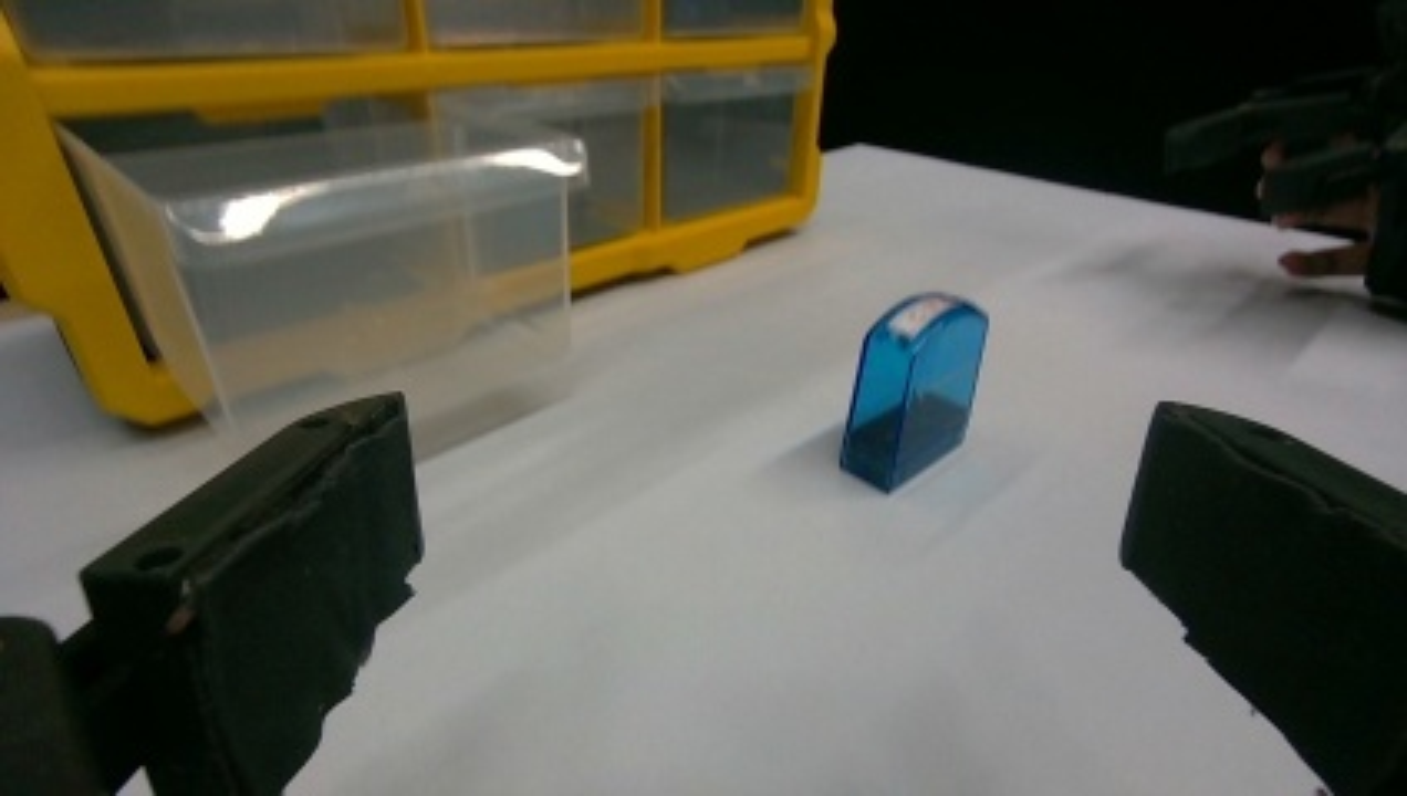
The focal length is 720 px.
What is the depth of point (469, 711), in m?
0.17
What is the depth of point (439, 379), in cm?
23.5
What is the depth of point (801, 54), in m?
0.42
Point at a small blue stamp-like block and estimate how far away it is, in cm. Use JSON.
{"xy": [920, 356], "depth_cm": 22.3}
